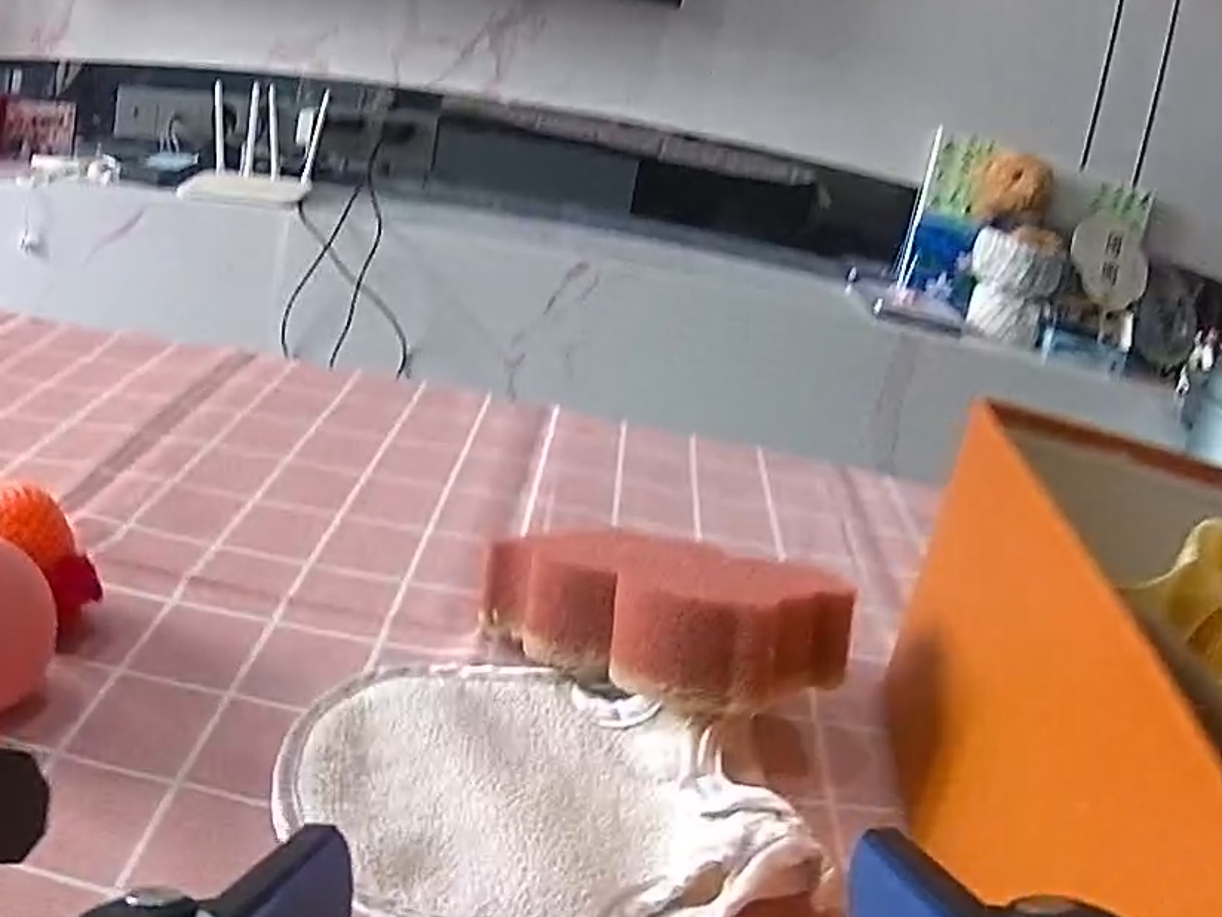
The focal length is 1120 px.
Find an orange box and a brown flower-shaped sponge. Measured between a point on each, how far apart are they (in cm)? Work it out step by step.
Orange box: pixel (1056, 764), depth ≈ 23.7 cm
Brown flower-shaped sponge: pixel (711, 631), depth ≈ 30.9 cm
Difference across the image ≈ 7.8 cm
Depth difference = 30.9 − 23.7 = 7.2 cm
Total distance = √(difference across the image² + depth difference²) = √(7.8² + 7.2²) = 10.6 cm
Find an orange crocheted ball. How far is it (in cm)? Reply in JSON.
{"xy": [11, 511], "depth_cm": 31.7}
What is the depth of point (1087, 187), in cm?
161.9
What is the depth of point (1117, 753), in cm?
20.6
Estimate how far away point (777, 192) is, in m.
1.698
